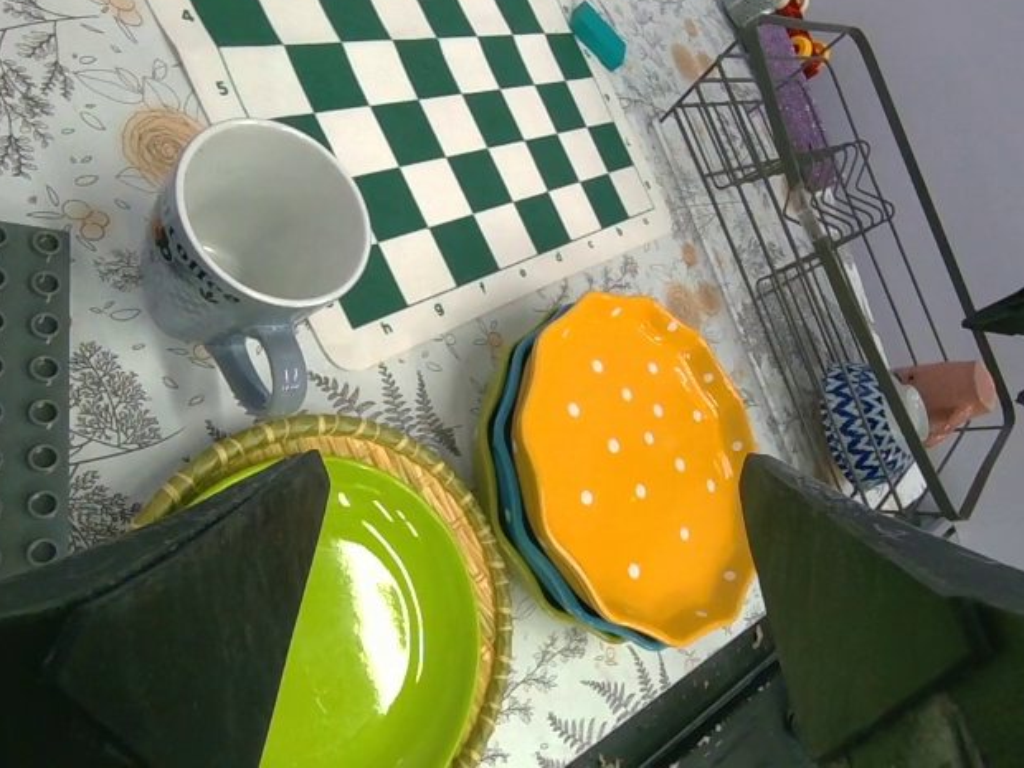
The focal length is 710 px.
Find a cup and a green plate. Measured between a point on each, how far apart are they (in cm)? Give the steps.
Cup: at (255, 256), depth ≈ 30.9 cm
Green plate: at (377, 689), depth ≈ 30.0 cm
Offset in the image plane ≈ 19.3 cm
Depth offset = 30.9 − 30.0 = 0.9 cm
Straight-line distance = √(offset in the image plane² + depth offset²) = √(19.3² + 0.9²) = 19.3 cm
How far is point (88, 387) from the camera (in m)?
0.267
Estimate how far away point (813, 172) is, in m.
0.762
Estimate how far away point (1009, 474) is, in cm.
76.3
